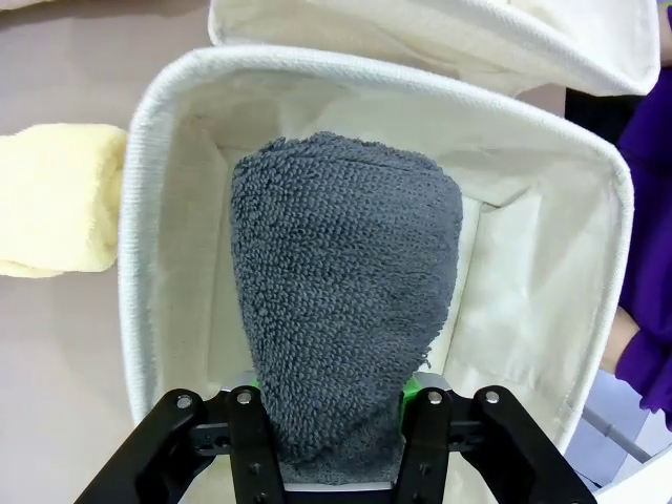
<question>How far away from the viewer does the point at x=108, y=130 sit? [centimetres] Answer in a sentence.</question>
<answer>Along the camera's viewing axis, the point at x=108, y=130 is 15.3 cm out.</answer>
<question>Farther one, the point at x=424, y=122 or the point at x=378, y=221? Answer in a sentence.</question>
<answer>Ranking the point at x=424, y=122 and the point at x=378, y=221 by depth, the farther comes out as the point at x=424, y=122.</answer>
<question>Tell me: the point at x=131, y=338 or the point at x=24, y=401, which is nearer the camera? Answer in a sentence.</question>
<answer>When the point at x=131, y=338 and the point at x=24, y=401 are compared by distance to the camera, the closer is the point at x=131, y=338.</answer>
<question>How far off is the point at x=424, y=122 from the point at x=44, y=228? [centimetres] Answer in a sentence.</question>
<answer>The actual distance between the point at x=44, y=228 and the point at x=424, y=122 is close to 17.9 cm.</answer>
